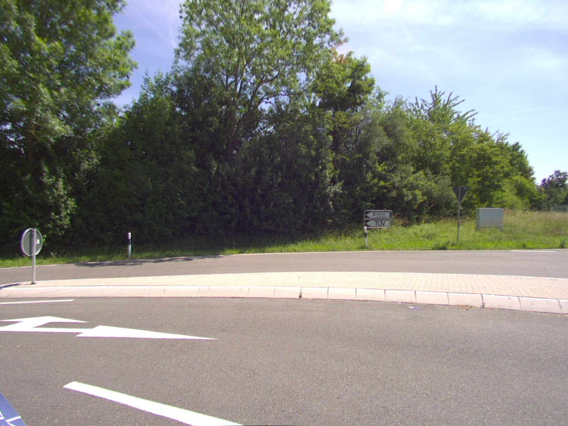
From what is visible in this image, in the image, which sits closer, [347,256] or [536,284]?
[536,284]

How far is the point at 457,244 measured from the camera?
16.6 metres

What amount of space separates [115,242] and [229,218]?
18.0 feet

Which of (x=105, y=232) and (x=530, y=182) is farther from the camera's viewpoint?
(x=530, y=182)

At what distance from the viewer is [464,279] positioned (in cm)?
747

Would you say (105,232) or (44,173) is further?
(105,232)

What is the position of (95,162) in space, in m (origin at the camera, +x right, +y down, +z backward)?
(-8.74, -2.28, -15.95)

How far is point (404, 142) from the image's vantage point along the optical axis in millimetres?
22216

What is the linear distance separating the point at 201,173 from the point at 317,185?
6712 millimetres

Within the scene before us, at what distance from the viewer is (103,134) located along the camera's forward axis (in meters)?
17.9

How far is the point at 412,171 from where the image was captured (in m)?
22.5

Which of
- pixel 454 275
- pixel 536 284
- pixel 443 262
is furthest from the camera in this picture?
pixel 443 262

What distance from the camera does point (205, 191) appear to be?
1777 centimetres

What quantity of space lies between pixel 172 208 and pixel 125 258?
12.3ft

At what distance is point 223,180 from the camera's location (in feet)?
58.8

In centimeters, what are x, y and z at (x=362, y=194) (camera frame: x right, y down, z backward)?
(436, -102, -2015)

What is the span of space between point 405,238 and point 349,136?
283 inches

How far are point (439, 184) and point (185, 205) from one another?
53.7 ft

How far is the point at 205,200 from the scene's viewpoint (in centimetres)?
1801

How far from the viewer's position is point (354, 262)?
12.1 m

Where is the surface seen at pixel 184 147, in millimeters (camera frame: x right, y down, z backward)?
(-5402, -3457, -18856)

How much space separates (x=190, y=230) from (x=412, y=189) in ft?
44.1

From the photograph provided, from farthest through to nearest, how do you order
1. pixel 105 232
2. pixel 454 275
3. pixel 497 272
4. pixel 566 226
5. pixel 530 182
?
pixel 530 182, pixel 566 226, pixel 105 232, pixel 497 272, pixel 454 275
